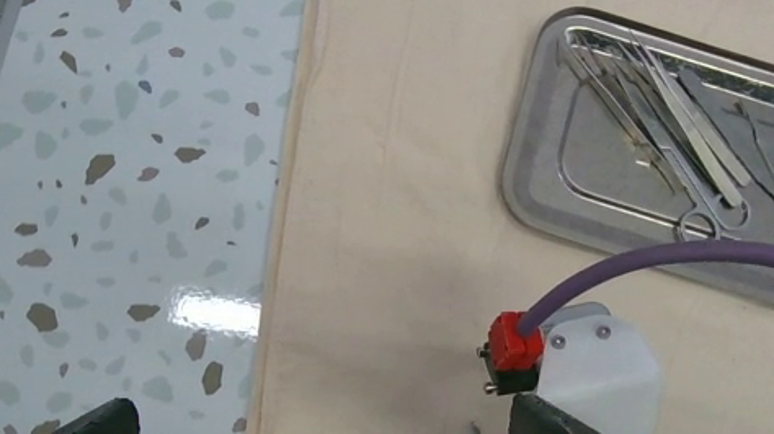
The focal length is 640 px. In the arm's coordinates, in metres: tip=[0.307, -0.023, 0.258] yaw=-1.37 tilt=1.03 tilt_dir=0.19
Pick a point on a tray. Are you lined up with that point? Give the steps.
Tray: at (580, 183)
Where the gripper would land, going straight down: (329, 416)
Gap right in the picture ≈ 0.165 m
Gap up in the picture ≈ 0.153 m
Picture right, in the arm's axes = (cos(yaw), sin(yaw)) = (cos(-1.37), sin(-1.37)) = (0.199, -0.980)
Picture up, in the arm's axes = (-sin(yaw), cos(yaw)) = (0.980, 0.199)
Move = gap right × picture right + gap up × picture up = 0.165 × (0.199, -0.980) + 0.153 × (0.980, 0.199) = (0.183, -0.131) m
New position = tip + move = (0.307, -0.023) + (0.183, -0.131) = (0.490, -0.154) m
Length of the move = √(0.183² + (-0.131)²) = 0.225 m
Lined up (within 0.02 m)? 0.225 ≥ 0.02, so no
